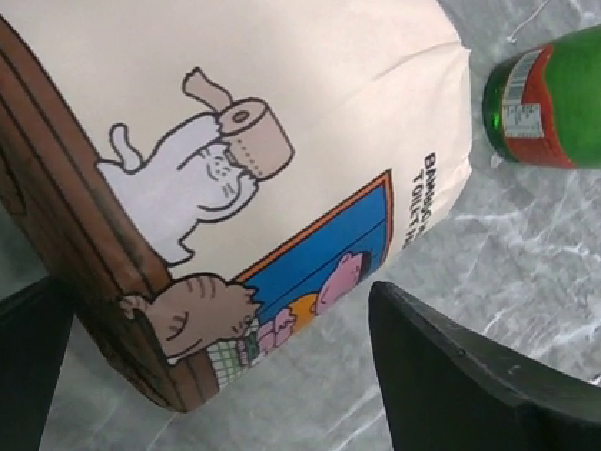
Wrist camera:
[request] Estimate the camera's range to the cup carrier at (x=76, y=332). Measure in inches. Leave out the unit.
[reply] no cup carrier in view
[request] Locate the wrapped printed roll and estimate the distance from the camera (inches).
[reply] (x=228, y=120), 4 in
